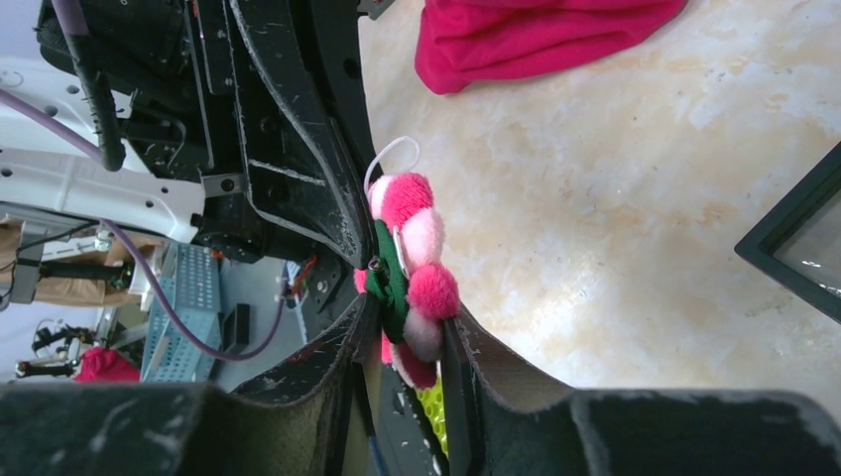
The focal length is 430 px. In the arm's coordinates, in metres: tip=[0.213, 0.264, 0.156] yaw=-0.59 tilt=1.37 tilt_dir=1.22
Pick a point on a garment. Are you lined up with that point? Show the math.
Garment: at (489, 39)
Spot straight below the gripper: (612, 343)
Error right in the picture ≈ -0.040 m
Error up in the picture ≈ 0.236 m
Picture right, in the arm's axes = (cos(yaw), sin(yaw)) = (cos(-0.59), sin(-0.59)) = (0.831, -0.556)
Picture up, in the arm's axes = (-sin(yaw), cos(yaw)) = (0.556, 0.831)
Move = error right × picture right + error up × picture up = -0.040 × (0.831, -0.556) + 0.236 × (0.556, 0.831) = (0.098, 0.218) m
New position = tip + move = (0.213, 0.264) + (0.098, 0.218) = (0.311, 0.482) m
Distance to move = √(0.098² + 0.218²) = 0.239 m
Lined up (within 0.02 m)? 0.239 ≥ 0.02, so no
